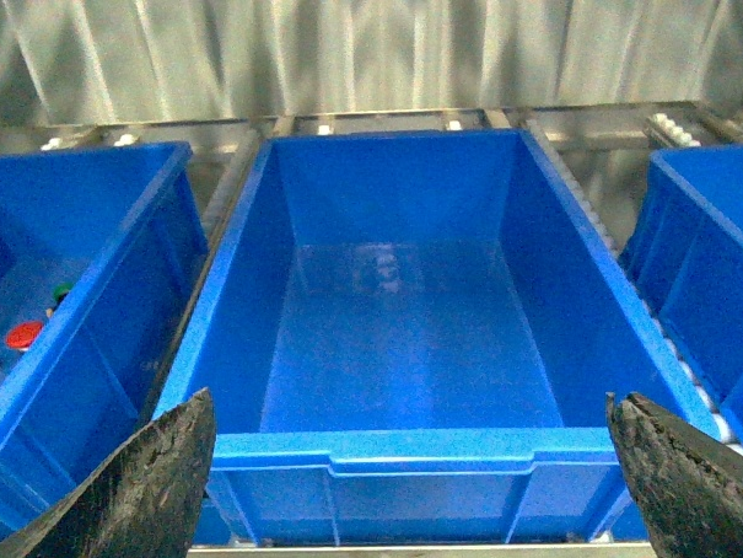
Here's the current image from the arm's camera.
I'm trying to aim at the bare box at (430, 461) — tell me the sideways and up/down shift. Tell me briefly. Just 2.8 cm right and 16.1 cm down.
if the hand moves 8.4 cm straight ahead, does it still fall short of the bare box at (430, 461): Yep
